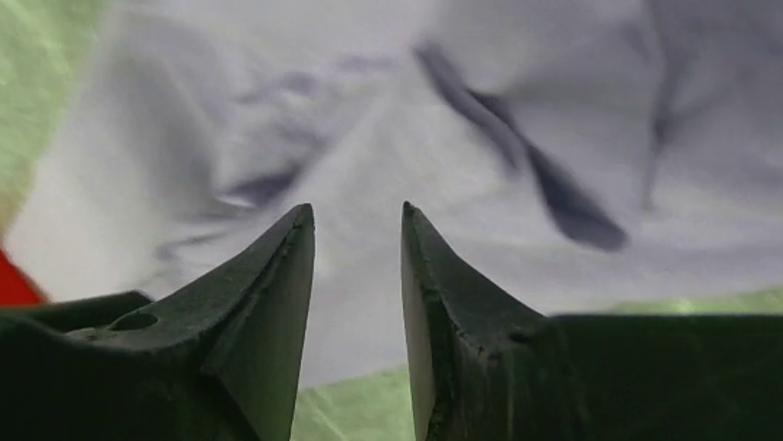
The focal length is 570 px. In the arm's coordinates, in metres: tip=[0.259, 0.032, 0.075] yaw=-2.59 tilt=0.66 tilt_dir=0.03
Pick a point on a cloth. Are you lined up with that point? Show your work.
Cloth: at (534, 22)
Spot straight below the gripper: (472, 112)
Gap right in the picture ≈ 0.016 m
Gap up in the picture ≈ 0.036 m
Picture right, in the arm's axes = (cos(yaw), sin(yaw)) = (cos(-2.59), sin(-2.59)) = (-0.852, -0.524)
Picture up, in the arm's axes = (-sin(yaw), cos(yaw)) = (0.524, -0.852)
Move = gap right × picture right + gap up × picture up = 0.016 × (-0.852, -0.524) + 0.036 × (0.524, -0.852) = (0.005, -0.039) m
New position = tip + move = (0.259, 0.032) + (0.005, -0.039) = (0.264, -0.007) m
Length of the move = √(0.005² + (-0.039)²) = 0.039 m
Lined up (within 0.02 m)? 0.039 ≥ 0.02, so no
